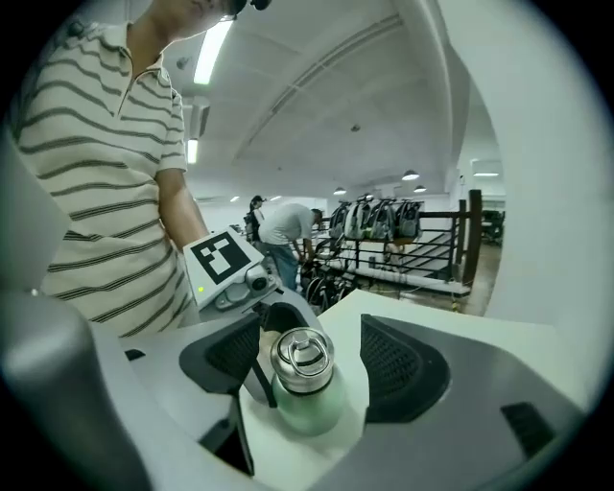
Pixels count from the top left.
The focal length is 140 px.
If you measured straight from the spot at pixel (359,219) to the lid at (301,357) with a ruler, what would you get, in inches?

63.6 in.

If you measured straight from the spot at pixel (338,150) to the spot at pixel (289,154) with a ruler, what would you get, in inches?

66.7 in.

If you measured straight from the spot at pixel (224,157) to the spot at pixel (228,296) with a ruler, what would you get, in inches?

220.1 in.

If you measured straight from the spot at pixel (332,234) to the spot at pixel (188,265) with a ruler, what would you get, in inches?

69.5 in.

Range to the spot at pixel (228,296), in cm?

14.6 cm.

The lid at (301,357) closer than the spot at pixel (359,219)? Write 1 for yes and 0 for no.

1

